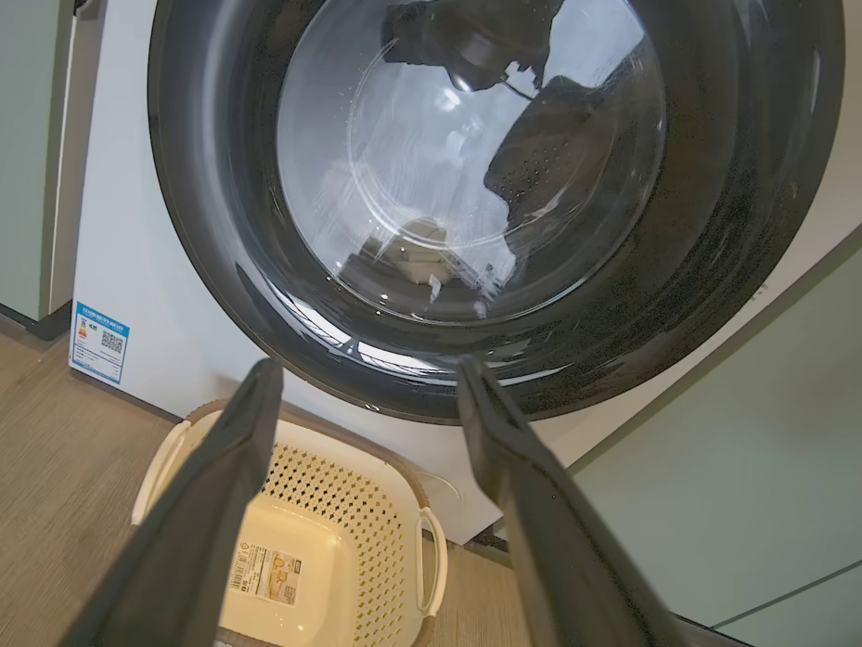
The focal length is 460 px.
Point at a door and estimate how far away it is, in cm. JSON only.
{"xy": [214, 212], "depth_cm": 39.8}
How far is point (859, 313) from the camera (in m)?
0.36
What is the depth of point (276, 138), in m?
0.39
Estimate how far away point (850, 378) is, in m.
0.39
